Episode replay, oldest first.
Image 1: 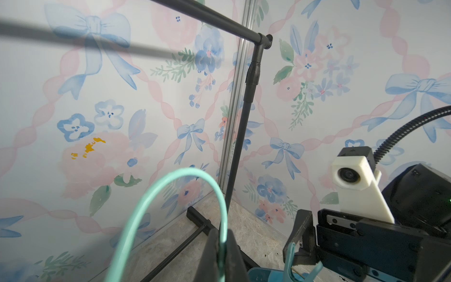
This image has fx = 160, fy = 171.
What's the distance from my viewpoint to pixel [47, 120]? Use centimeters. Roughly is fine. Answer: 32 cm
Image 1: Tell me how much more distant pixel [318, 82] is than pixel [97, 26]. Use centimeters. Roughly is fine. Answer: 25 cm
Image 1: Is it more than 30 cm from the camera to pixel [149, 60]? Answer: Yep
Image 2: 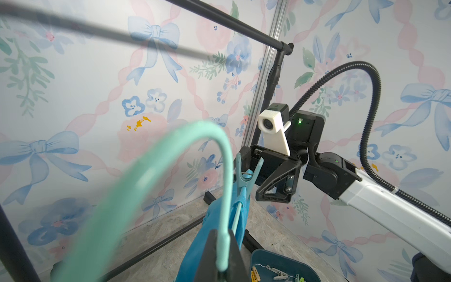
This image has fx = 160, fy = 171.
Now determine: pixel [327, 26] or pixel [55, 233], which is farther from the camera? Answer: Pixel [327, 26]
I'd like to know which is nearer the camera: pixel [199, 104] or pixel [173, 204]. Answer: Pixel [199, 104]
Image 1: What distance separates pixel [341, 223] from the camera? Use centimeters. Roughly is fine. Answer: 21 cm
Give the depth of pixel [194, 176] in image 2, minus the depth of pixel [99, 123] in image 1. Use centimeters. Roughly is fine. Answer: 40 cm
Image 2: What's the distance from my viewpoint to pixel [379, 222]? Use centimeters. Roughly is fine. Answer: 30 cm
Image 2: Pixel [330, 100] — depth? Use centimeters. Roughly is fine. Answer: 64 cm
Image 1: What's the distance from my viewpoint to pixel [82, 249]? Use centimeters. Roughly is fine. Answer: 45 cm
